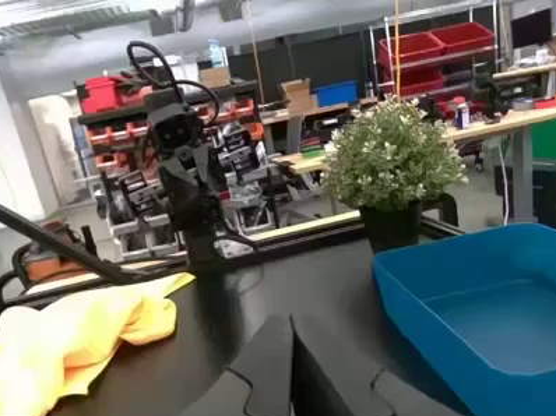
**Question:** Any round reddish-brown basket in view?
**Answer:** no

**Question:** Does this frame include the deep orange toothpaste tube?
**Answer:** no

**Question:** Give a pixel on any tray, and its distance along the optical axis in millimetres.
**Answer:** (x=521, y=328), 421 mm

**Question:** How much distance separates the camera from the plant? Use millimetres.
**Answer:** 551 mm

